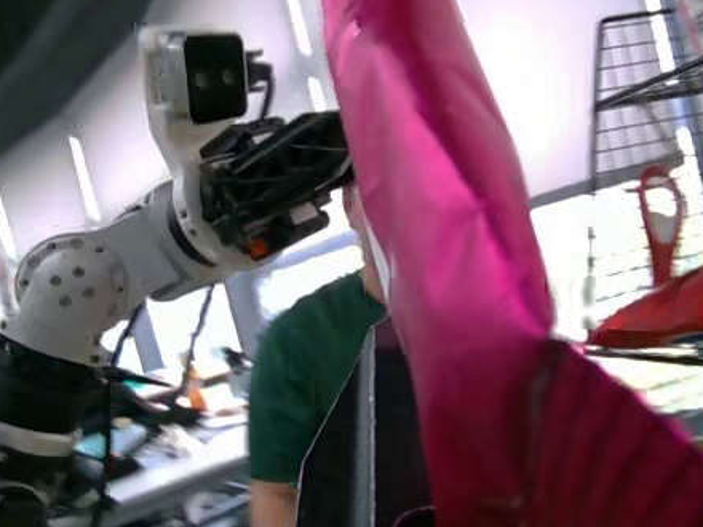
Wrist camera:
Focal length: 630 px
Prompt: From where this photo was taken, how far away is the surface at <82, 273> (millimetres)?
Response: 325 millimetres

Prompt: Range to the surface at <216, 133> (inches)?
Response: 13 inches

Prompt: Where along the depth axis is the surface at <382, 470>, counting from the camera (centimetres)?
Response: 7 centimetres

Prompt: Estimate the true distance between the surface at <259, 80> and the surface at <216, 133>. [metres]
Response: 0.04 metres

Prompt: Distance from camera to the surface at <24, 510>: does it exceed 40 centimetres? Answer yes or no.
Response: no

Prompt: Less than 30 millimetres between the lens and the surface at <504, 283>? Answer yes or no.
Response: no

